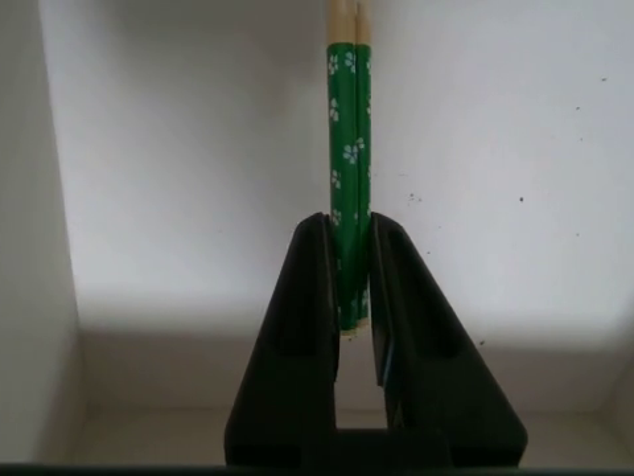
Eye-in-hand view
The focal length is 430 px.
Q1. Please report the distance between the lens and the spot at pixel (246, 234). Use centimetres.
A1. Its depth is about 20.5 cm.

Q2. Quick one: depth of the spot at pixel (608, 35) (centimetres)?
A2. 17.5 cm or so.

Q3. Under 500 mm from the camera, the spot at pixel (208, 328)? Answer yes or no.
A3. yes

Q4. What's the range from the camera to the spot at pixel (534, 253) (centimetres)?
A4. Estimated at 22.4 cm.

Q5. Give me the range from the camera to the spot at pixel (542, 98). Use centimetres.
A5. Its depth is about 18.5 cm.

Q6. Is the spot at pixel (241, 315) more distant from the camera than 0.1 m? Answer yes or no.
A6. yes

